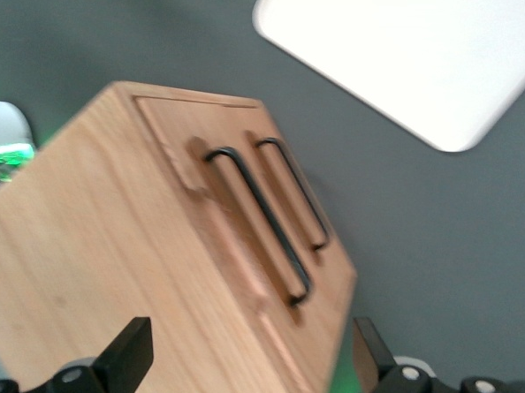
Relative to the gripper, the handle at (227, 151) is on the left.
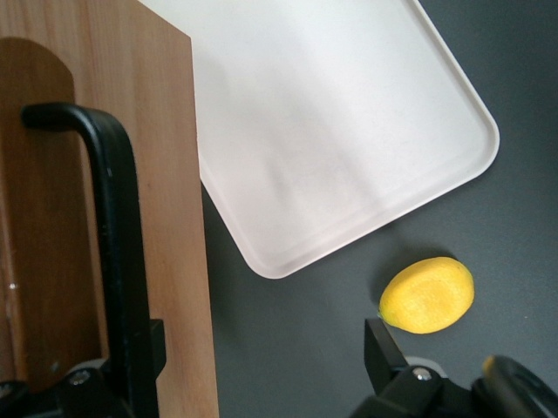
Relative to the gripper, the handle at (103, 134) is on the left.
